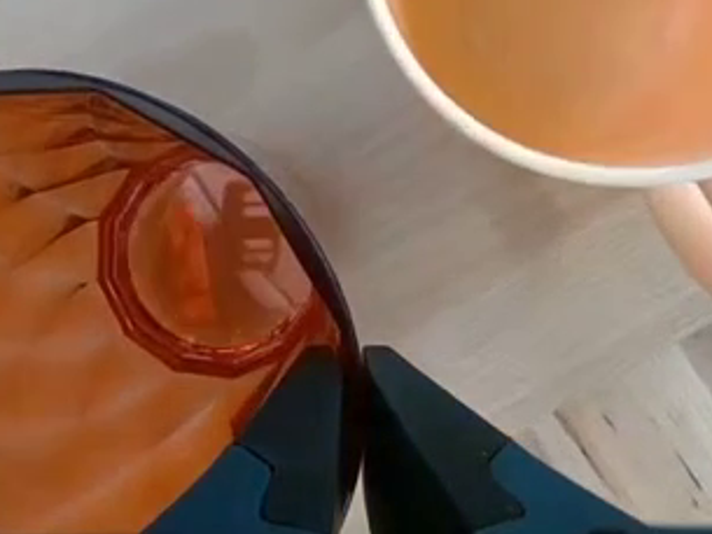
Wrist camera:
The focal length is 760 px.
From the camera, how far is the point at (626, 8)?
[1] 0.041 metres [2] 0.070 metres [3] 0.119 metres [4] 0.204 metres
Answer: 4
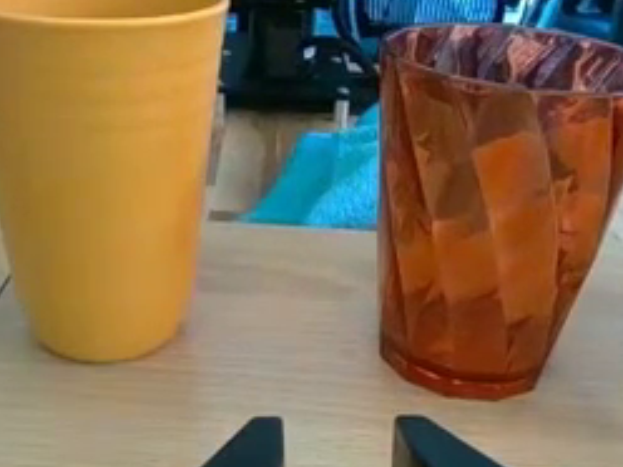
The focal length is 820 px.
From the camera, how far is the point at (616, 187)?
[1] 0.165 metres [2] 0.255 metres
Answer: 2
